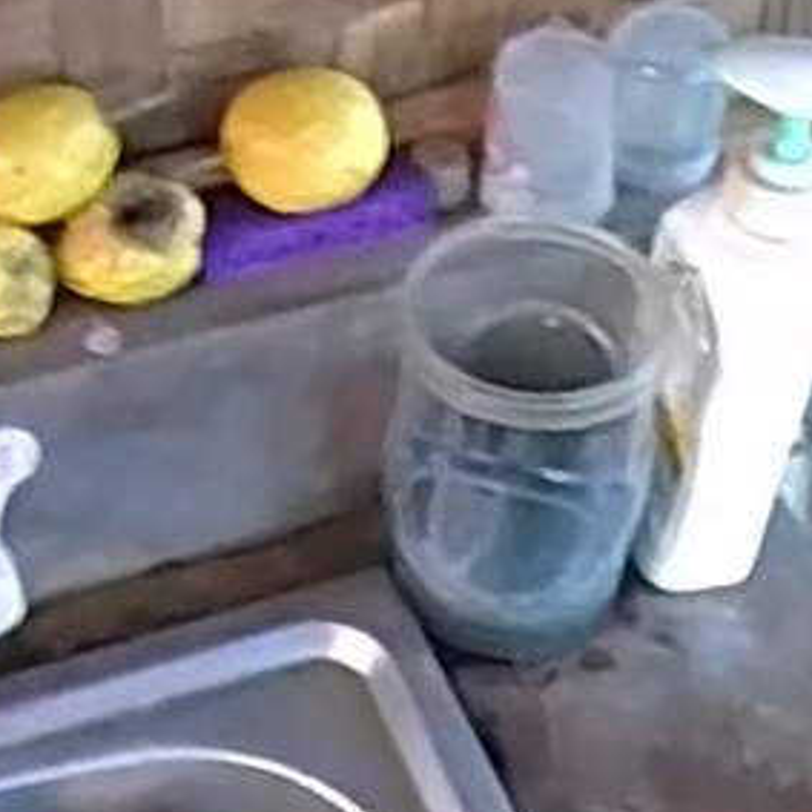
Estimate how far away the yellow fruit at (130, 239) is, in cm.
73.7
